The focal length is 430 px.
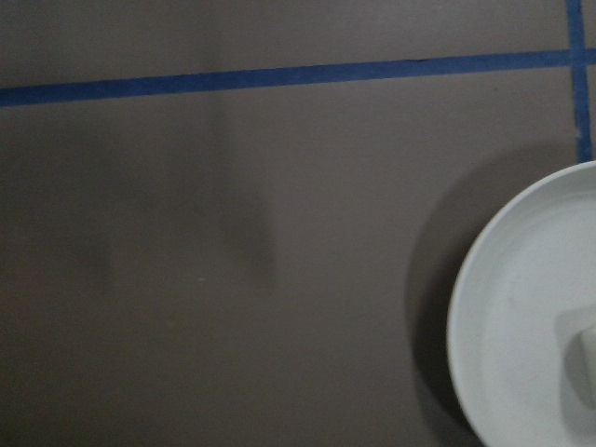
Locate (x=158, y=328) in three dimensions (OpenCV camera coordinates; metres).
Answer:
(-0.087, 0.063, 0.269)

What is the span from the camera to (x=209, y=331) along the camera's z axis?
27.0 cm

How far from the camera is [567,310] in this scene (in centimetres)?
27.6

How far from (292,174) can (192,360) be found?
0.433 feet

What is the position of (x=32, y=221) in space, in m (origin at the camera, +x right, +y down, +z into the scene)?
(-0.162, -0.003, 0.263)

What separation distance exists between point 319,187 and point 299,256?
4.5cm

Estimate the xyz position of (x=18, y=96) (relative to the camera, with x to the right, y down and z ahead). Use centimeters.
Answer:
(-16.8, -7.8, 25.9)

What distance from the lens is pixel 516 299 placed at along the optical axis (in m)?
0.274

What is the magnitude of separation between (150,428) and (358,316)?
0.490 feet

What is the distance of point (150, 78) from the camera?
26.1cm

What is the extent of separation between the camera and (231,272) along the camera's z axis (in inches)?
10.57

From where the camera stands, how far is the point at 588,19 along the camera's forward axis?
0.898ft

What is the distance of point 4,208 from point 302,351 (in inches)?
7.96

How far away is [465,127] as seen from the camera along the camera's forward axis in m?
0.272

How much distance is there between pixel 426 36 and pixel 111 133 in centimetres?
20.2

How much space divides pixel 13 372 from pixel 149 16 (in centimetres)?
23.5

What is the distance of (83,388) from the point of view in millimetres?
270

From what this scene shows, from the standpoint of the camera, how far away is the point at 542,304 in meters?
0.275
